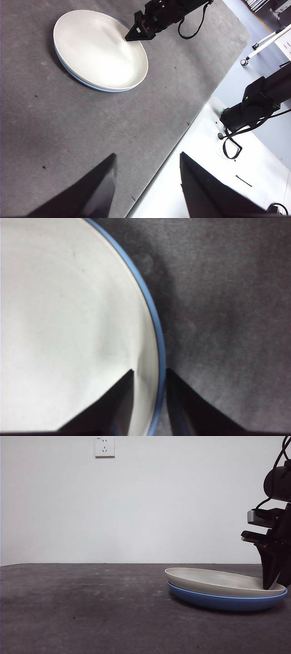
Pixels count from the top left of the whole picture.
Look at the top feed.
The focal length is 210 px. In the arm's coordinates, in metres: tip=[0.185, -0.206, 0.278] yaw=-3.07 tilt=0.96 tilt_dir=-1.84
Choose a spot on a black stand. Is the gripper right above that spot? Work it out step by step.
Black stand: at (250, 104)
Going straight down, the gripper lands at: (80, 203)
Gap right in the picture ≈ 0.318 m
Gap up in the picture ≈ 0.204 m
Picture right, in the arm's axes = (cos(yaw), sin(yaw)) = (cos(-3.07), sin(-3.07)) = (-0.997, -0.072)
Picture up, in the arm's axes = (-sin(yaw), cos(yaw)) = (0.072, -0.997)
Move = gap right * picture right + gap up * picture up = 0.318 * (-0.997, -0.072) + 0.204 * (0.072, -0.997) = (-0.302, -0.226) m
Target = tip + move = (0.185, -0.206) + (-0.302, -0.226) = (-0.117, -0.432) m
Length of the move = sqrt((-0.302)^2 + (-0.226)^2) = 0.377 m
Lined up (within 0.02 m)? 0.377 >= 0.02, so no
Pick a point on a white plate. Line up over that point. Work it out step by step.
White plate: at (98, 47)
Going straight down, the gripper lands at: (80, 203)
Gap right in the picture ≈ -0.015 m (measured parallel to the ground, though from here the point appears right of the landing spot)
Gap up in the picture ≈ 0.314 m
Picture right, in the arm's axes = (cos(yaw), sin(yaw)) = (cos(-3.07), sin(-3.07)) = (-0.997, -0.072)
Picture up, in the arm's axes = (-sin(yaw), cos(yaw)) = (0.072, -0.997)
Move = gap right * picture right + gap up * picture up = -0.015 * (-0.997, -0.072) + 0.314 * (0.072, -0.997) = (0.038, -0.312) m
Target = tip + move = (0.185, -0.206) + (0.038, -0.312) = (0.223, -0.518) m
Length of the move = sqrt(0.038^2 + (-0.312)^2) = 0.314 m
Lined up to begin with (within 0.02 m)? 0.314 >= 0.02, so no
